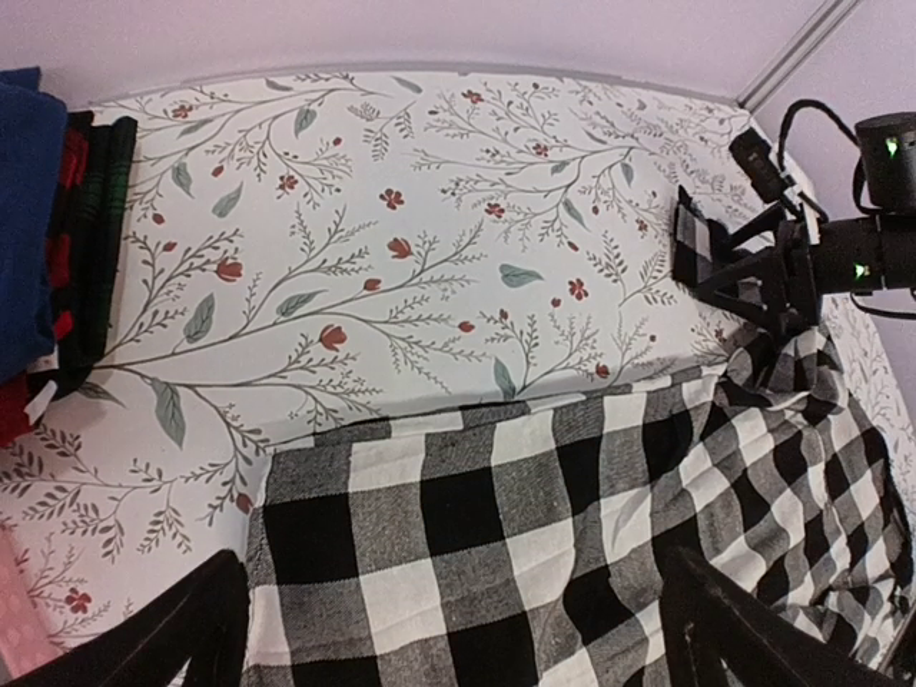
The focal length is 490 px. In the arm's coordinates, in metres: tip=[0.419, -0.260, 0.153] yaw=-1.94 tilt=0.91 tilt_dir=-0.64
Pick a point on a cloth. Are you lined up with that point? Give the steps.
Cloth: at (481, 544)
Spot straight below the gripper: (364, 560)
Offset right in the picture ≈ 0.059 m
Offset up in the picture ≈ 0.009 m
Picture right, in the arm's axes = (cos(yaw), sin(yaw)) = (cos(-1.94), sin(-1.94)) = (-0.361, -0.933)
Picture up, in the arm's axes = (-sin(yaw), cos(yaw)) = (0.933, -0.361)
Move = offset right · picture right + offset up · picture up = 0.059 · (-0.361, -0.933) + 0.009 · (0.933, -0.361) = (-0.013, -0.058) m
Goal = tip + move = (0.419, -0.260) + (-0.013, -0.058) = (0.406, -0.318) m
Length of the move = √((-0.013)² + (-0.058)²) = 0.059 m
Lined up (within 0.02 m)? 0.059 ≥ 0.02, so no
